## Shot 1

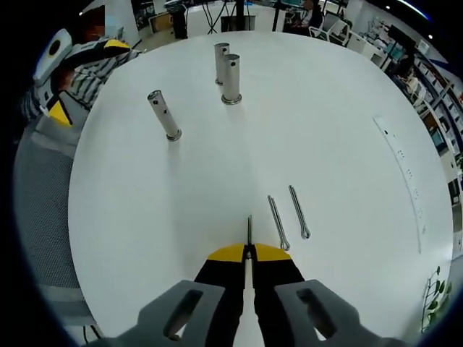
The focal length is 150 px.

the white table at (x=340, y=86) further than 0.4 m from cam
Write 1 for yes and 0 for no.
0
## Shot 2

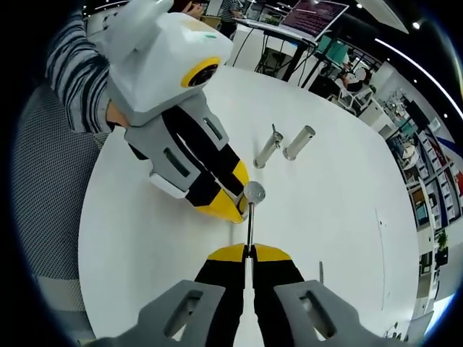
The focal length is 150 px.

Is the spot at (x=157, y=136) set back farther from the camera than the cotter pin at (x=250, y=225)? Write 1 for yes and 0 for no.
0
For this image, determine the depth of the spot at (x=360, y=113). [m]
Roughly 2.310 m.
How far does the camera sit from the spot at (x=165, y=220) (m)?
0.150 m or so.
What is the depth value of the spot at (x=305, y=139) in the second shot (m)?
Depth: 0.204 m.
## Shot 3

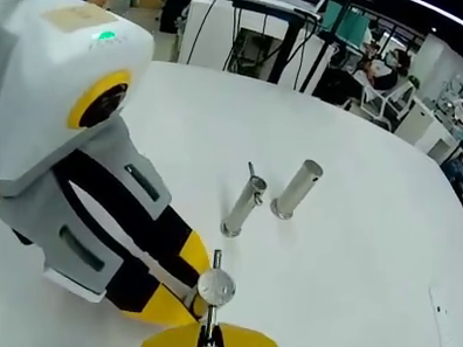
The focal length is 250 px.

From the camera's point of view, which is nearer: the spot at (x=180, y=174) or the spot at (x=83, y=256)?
The nearer one is the spot at (x=83, y=256).
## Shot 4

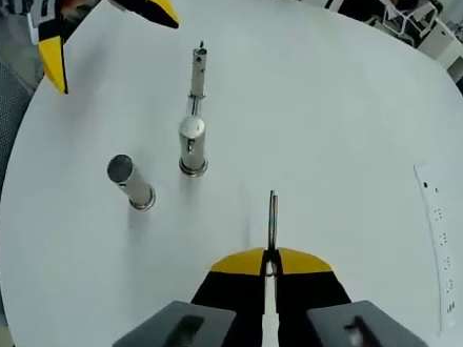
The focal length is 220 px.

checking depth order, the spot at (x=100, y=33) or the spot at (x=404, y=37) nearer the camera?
The spot at (x=100, y=33).
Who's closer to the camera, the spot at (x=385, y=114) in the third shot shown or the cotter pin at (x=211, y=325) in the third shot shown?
The cotter pin at (x=211, y=325) in the third shot shown is the nearer one.
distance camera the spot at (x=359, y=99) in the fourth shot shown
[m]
0.288 m.
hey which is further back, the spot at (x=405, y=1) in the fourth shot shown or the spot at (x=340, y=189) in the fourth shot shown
The spot at (x=405, y=1) in the fourth shot shown, I'd say.
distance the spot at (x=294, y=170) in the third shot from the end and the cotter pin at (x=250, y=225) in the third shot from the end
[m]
approx 0.147 m
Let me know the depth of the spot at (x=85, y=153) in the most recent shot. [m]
Roughly 0.196 m from the viewpoint.
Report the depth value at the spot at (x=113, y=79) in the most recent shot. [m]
Estimated at 0.234 m.
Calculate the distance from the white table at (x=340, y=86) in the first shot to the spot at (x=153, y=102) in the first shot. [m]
Straight line: 0.322 m.
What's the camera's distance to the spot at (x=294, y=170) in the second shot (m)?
Close to 0.237 m.
